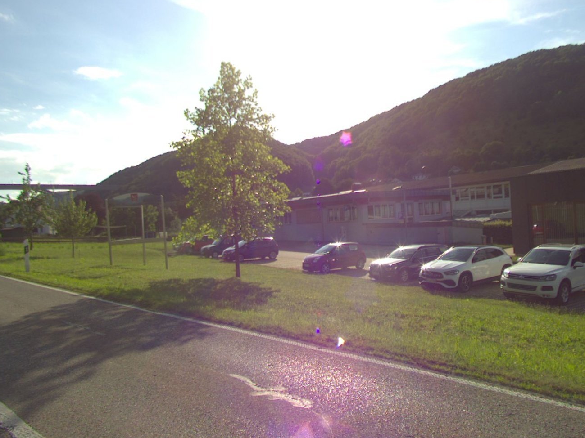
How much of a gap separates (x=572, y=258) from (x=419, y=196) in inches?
1359

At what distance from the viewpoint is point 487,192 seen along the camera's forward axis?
5130cm

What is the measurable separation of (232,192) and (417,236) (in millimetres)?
24712

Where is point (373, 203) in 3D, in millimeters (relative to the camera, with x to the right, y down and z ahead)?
(8087, -1451, 44316)

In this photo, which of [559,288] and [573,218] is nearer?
[559,288]

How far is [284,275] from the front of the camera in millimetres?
21355

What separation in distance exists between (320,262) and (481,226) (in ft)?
68.3

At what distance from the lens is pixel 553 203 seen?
85.6ft

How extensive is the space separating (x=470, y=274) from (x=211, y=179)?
1034 centimetres

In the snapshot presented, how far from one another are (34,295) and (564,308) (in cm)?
1380

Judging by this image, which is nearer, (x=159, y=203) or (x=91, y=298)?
(x=91, y=298)

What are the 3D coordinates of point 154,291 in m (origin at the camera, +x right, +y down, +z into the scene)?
(-3.59, 1.84, 11.90)

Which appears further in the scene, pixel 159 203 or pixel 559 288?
pixel 159 203

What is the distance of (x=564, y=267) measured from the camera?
13.8m

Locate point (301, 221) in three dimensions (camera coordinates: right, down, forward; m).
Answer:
(1.02, 0.29, 52.30)

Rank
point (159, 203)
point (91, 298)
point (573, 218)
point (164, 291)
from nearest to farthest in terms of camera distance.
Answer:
point (91, 298) < point (164, 291) < point (159, 203) < point (573, 218)

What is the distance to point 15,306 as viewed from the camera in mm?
8670

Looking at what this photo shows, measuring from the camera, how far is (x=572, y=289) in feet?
45.0

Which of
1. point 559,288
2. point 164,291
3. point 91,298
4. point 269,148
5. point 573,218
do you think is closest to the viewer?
point 91,298

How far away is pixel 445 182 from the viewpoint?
59.6m

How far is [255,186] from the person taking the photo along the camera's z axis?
17404mm

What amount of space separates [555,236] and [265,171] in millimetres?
19153

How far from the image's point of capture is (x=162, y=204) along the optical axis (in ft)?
72.6
